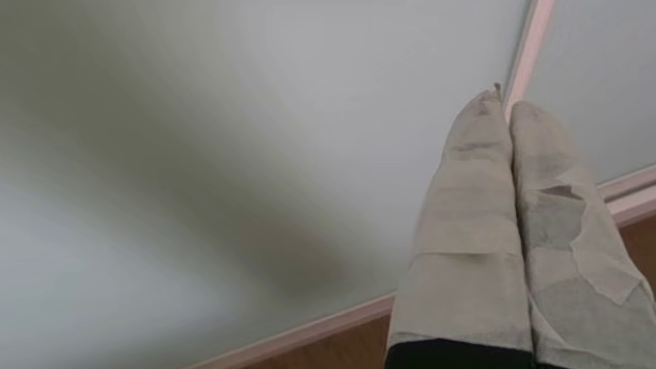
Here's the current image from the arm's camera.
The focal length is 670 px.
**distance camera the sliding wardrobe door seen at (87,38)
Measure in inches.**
10.5 inches

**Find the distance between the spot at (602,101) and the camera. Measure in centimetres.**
51.2 centimetres

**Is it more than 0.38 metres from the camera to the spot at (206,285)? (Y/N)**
Y

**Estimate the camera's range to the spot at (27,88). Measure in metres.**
0.285 metres

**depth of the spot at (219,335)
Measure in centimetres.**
79.9 centimetres

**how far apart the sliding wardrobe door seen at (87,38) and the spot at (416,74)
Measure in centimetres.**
16.7 centimetres

